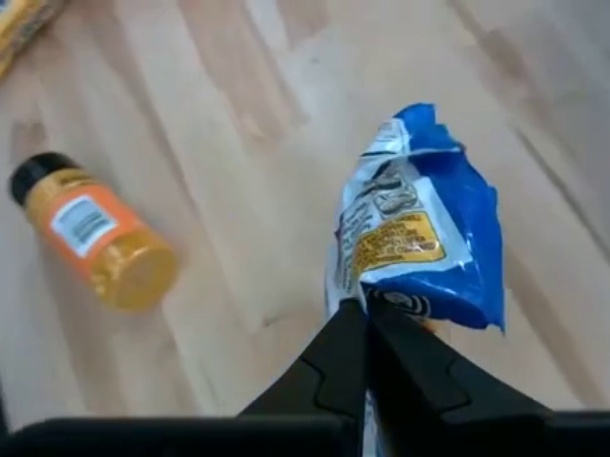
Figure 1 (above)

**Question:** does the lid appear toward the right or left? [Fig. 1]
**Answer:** Left.

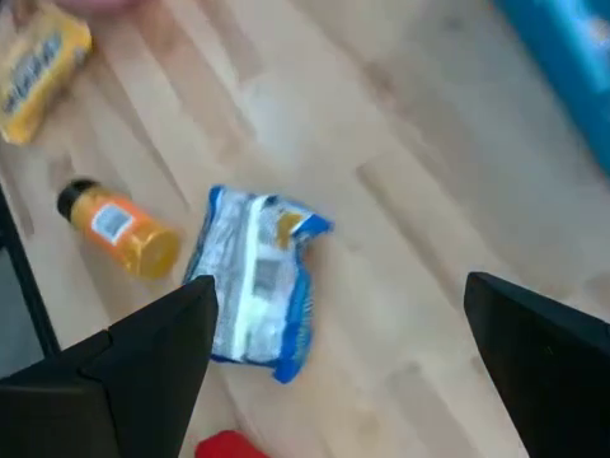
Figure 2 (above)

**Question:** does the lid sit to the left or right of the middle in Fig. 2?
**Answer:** Left.

